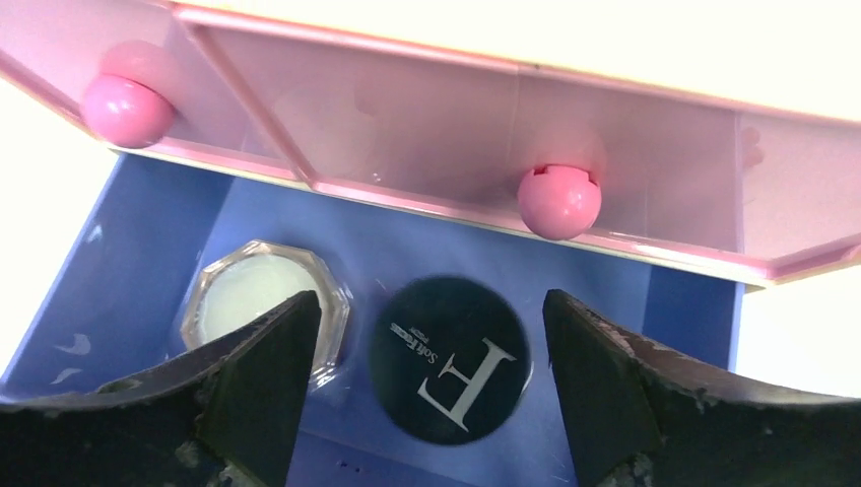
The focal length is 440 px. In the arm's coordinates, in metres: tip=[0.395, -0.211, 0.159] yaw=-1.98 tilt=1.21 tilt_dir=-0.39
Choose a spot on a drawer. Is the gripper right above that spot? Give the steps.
Drawer: pixel (142, 244)
Spot straight below the gripper: (436, 317)
Error right in the image ≈ -0.120 m
Error up in the image ≈ 0.028 m
Image right, in the arm's axes = (cos(yaw), sin(yaw)) = (cos(-1.98), sin(-1.98)) = (-0.398, -0.917)
Image up, in the arm's axes = (-sin(yaw), cos(yaw)) = (0.917, -0.398)
Move = error right · image right + error up · image up = -0.120 · (-0.398, -0.917) + 0.028 · (0.917, -0.398) = (0.073, 0.099) m
Goal = tip + move = (0.395, -0.211) + (0.073, 0.099) = (0.468, -0.112) m
Distance to move = √(0.073² + 0.099²) = 0.123 m
Lined up (within 0.02 m)? 0.123 ≥ 0.02, so no
